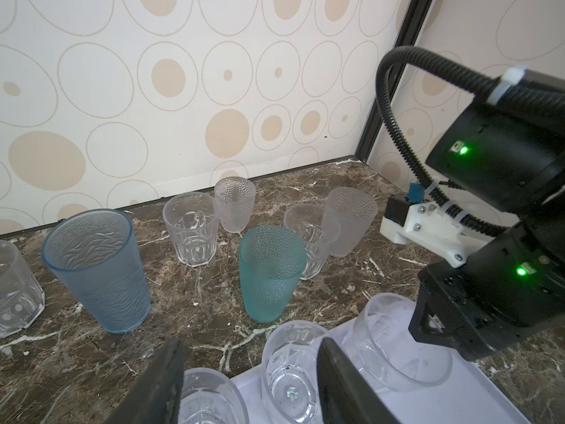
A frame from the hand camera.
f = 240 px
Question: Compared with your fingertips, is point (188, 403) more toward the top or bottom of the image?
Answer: Bottom.

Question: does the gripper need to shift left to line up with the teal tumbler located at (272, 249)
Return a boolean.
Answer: False

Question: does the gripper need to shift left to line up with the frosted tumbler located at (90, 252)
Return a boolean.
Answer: True

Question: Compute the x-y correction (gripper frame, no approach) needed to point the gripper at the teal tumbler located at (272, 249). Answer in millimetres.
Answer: Right: 30 millimetres, down: 75 millimetres.

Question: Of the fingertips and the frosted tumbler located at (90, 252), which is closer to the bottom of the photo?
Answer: The fingertips.

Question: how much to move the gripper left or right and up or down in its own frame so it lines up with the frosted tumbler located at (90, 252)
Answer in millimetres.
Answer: Left: 187 millimetres, down: 79 millimetres.

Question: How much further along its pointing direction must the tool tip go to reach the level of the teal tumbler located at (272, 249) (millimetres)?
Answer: About 179 millimetres.

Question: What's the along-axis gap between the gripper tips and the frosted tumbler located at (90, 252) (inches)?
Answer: About 7 inches.

